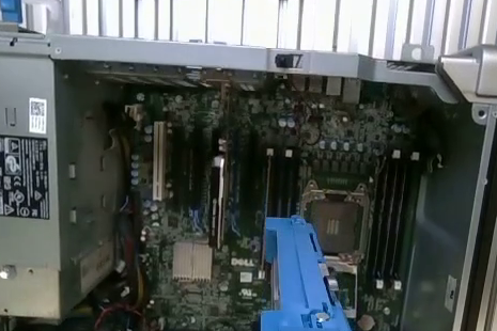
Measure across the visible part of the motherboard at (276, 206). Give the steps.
Physical size ~ 32.7 cm
Edge pixels: (129, 190), (411, 222)
Apparent size = sqrt((411 - 129)**2 + (222 - 190)**2) = 284 px
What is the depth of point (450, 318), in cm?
38.3
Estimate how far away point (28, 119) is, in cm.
32.2
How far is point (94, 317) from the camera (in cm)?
45.9
